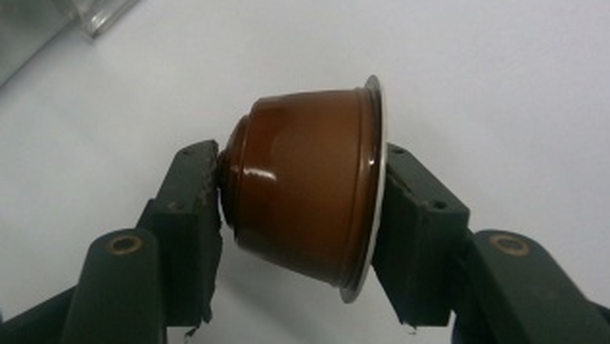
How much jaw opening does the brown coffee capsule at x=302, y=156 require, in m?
Best guess: 0.034 meters.
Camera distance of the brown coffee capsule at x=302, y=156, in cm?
Estimated at 8.5 centimeters.
